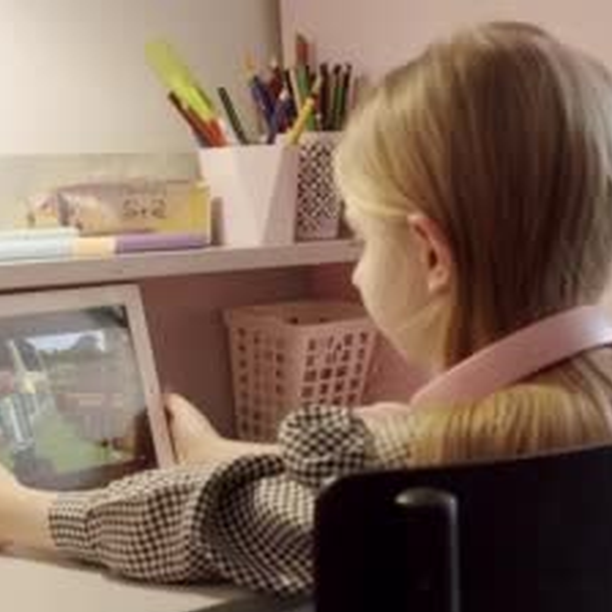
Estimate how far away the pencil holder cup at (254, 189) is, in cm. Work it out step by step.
Edges: (247, 145), (247, 247)
Real size across the view: about 9.1 cm
Size in the image = 247 - 145 = 102 px
Focal length: about 1530 px
Distance from the camera = focal length * real size / size in the image = 1530 * 9.1 / 102 = 136.5 cm
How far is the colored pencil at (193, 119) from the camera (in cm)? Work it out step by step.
Edges: (172, 92), (209, 147)
Real size across the view: about 6.0 cm
Size in the image = sqrt((209 - 172)^2 + (147 - 92)^2) = 66 px
Distance from the camera = focal length * real size / size in the image = 1530 * 6.0 / 66 = 139.1 cm
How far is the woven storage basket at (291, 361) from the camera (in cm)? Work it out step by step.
Edges: (226, 340), (378, 340)
Real size across the view: about 14.3 cm
Size in the image = 378 - 226 = 152 px
Distance from the camera = focal length * real size / size in the image = 1530 * 14.3 / 152 = 143.9 cm
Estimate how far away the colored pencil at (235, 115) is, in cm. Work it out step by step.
Edges: (219, 86), (245, 145)
Real size across the view: about 5.9 cm
Size in the image = sqrt((245 - 219)^2 + (145 - 86)^2) = 64 px
Distance from the camera = focal length * real size / size in the image = 1530 * 5.9 / 64 = 141.0 cm
